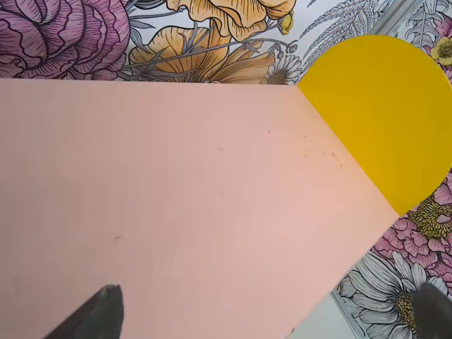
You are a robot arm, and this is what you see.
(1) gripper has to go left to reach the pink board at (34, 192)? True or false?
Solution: True
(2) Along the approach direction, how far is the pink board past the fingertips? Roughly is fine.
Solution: 2 in
